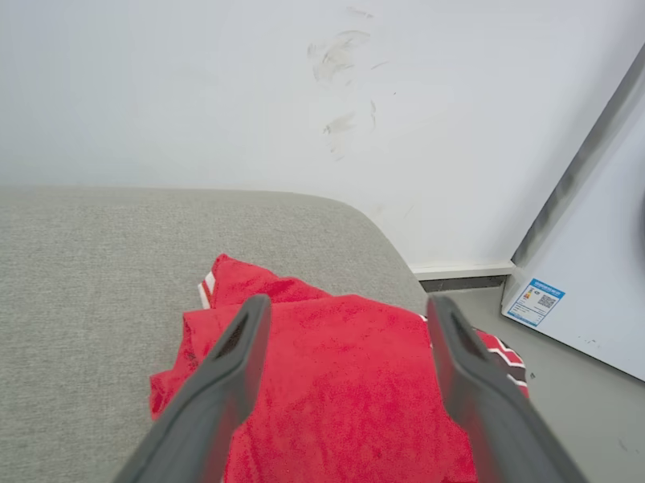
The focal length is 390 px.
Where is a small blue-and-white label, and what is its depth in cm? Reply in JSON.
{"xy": [536, 301], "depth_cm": 82.4}
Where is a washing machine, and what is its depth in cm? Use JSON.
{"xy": [634, 354], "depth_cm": 78.1}
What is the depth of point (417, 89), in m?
0.58
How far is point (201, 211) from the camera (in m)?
0.37
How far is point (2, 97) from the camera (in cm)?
43.2
